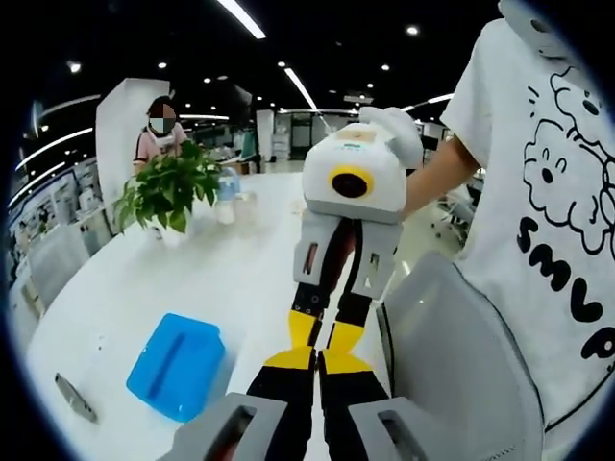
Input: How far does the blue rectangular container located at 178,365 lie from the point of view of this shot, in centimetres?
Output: 23.9
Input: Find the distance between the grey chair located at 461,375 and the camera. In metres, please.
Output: 0.178
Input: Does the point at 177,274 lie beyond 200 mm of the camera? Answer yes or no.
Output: yes
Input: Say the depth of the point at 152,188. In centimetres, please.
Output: 40.6
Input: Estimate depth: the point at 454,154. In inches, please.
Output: 8.5
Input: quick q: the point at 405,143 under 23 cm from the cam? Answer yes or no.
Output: yes
